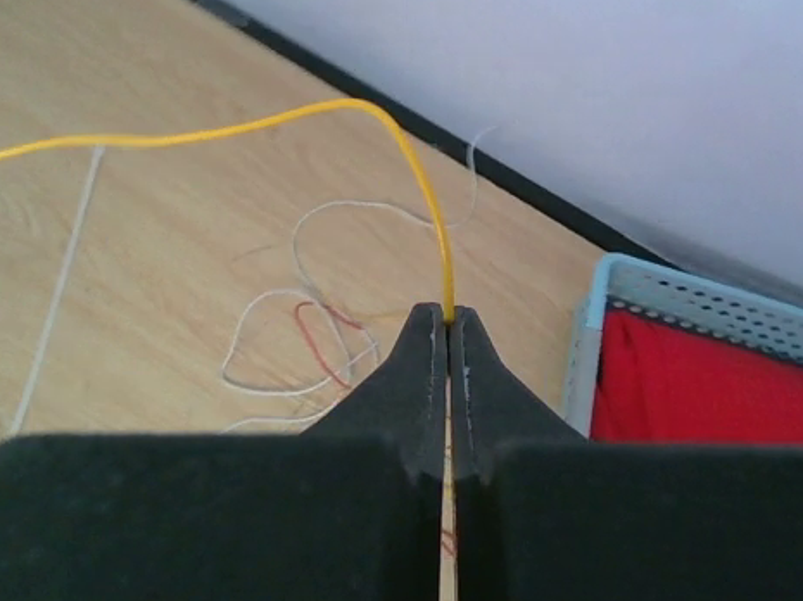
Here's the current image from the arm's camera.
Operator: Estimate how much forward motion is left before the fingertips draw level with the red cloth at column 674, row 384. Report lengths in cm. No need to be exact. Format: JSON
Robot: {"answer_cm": 15}
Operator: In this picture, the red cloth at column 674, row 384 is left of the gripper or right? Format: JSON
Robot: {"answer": "right"}
